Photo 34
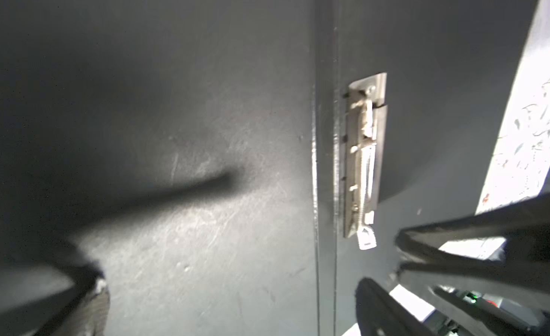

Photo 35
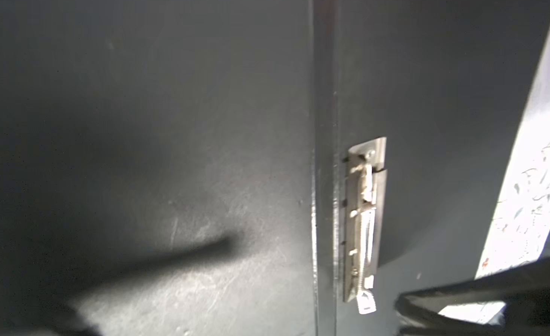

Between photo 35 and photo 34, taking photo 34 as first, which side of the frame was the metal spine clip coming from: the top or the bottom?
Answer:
The top
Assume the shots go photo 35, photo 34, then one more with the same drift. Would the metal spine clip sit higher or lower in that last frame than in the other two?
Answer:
Higher
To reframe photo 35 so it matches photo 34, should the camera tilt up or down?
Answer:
Down
